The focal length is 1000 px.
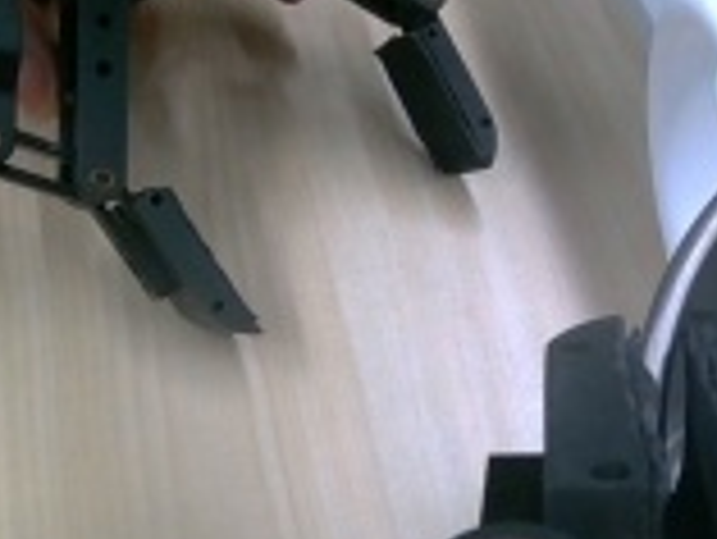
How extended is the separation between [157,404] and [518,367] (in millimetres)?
87

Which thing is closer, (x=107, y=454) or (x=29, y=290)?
(x=107, y=454)

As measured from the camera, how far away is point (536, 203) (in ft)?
0.93

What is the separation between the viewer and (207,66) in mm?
314

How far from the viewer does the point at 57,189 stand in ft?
0.76

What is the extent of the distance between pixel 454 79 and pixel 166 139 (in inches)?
3.31

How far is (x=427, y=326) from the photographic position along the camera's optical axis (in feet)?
0.85

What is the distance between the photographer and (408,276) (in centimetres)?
26.9

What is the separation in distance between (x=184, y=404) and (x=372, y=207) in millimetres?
75

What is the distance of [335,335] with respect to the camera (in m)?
0.26

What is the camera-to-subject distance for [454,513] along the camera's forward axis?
0.23 m

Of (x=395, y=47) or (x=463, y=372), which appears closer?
(x=463, y=372)

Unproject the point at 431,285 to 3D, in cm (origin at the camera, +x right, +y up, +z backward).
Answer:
(2.0, -0.4, -26.7)

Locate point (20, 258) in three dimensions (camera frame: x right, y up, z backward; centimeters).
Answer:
(-8.2, 0.2, -27.3)

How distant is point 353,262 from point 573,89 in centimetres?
9.6

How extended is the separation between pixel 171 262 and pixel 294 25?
120mm

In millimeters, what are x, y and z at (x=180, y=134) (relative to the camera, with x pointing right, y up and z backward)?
(-48, 37, -298)

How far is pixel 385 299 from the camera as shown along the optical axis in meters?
0.27

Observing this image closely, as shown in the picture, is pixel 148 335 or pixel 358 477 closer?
pixel 358 477

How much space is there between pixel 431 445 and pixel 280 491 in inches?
1.43

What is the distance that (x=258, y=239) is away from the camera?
10.88 inches
